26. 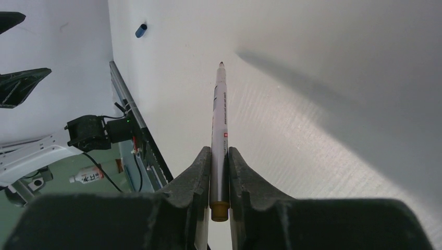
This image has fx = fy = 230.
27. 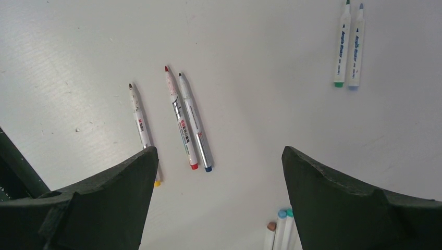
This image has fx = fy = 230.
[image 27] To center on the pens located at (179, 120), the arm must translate left.
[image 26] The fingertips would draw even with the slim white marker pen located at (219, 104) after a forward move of 29 millimeters.
